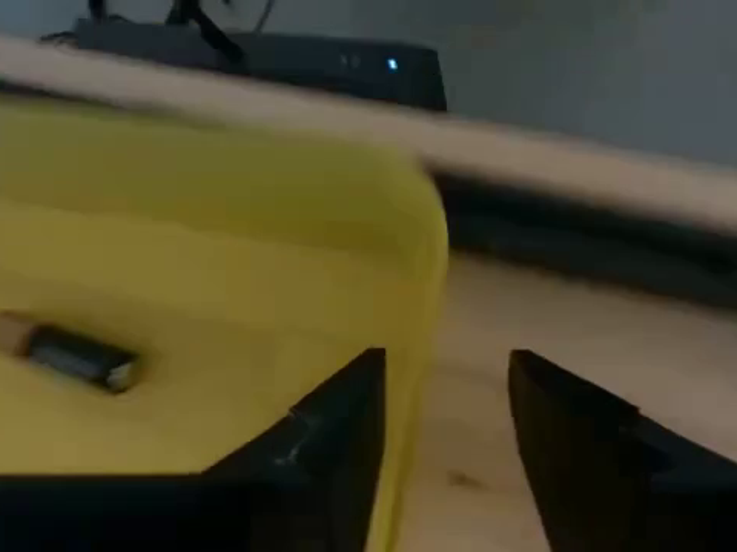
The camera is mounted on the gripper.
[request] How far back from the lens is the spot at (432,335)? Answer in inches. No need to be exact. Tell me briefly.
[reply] The distance between the lens and the spot at (432,335) is 6 in.
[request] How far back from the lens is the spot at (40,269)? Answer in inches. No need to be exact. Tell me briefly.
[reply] The distance between the lens and the spot at (40,269) is 7 in.
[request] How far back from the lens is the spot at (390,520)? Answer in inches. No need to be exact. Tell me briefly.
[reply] The distance between the lens and the spot at (390,520) is 6 in.
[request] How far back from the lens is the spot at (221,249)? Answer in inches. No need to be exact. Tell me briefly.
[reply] The distance between the lens and the spot at (221,249) is 7 in.
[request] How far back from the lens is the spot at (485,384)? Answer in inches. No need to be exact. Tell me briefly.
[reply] The distance between the lens and the spot at (485,384) is 6 in.
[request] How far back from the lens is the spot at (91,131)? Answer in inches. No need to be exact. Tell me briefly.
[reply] The distance between the lens and the spot at (91,131) is 6 in.
